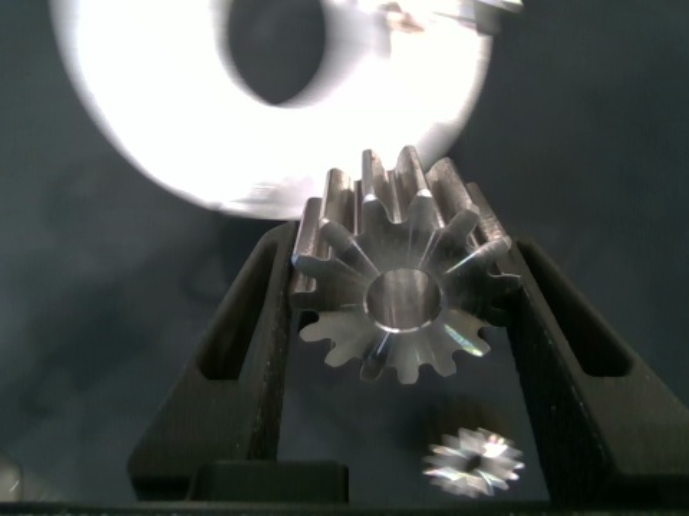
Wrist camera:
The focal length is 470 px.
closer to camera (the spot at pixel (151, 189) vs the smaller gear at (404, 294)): smaller gear at (404, 294)
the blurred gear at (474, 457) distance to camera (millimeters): 216
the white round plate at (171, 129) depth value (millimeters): 179
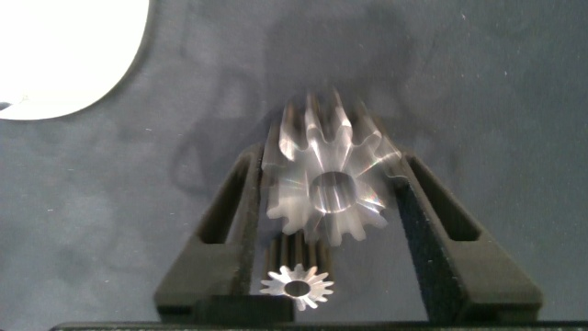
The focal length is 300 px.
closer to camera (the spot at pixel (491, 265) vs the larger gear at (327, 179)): spot at pixel (491, 265)
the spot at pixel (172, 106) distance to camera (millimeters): 137
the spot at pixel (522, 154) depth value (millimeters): 154
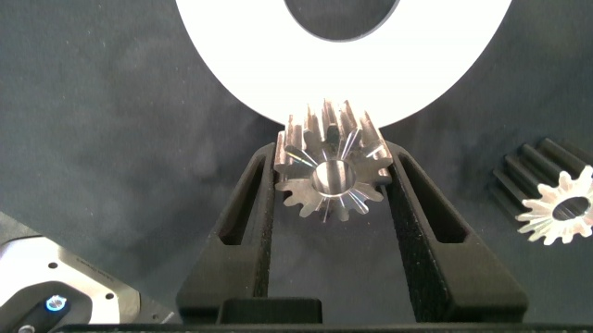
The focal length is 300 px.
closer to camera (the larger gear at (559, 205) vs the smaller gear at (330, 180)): smaller gear
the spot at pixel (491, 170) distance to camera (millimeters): 169
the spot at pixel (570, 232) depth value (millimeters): 152
